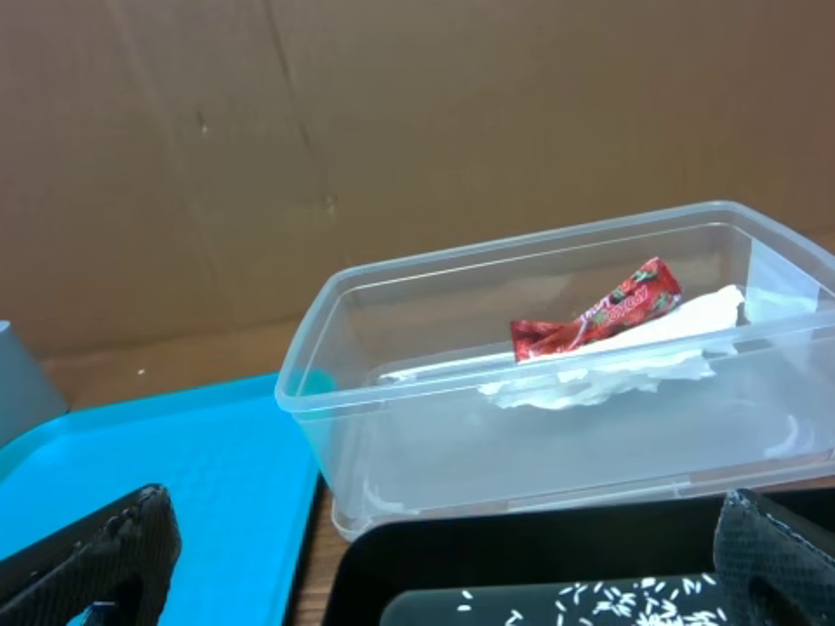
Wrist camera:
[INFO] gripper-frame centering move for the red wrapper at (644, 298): Right: 143 millimetres; down: 90 millimetres.
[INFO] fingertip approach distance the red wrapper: 305 millimetres.
